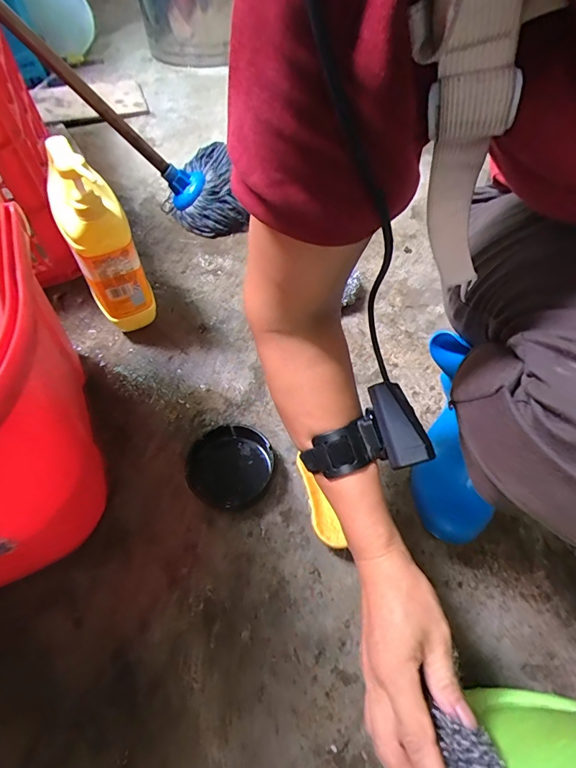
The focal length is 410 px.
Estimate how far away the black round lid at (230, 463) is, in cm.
49.4
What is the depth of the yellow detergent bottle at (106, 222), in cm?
51.8
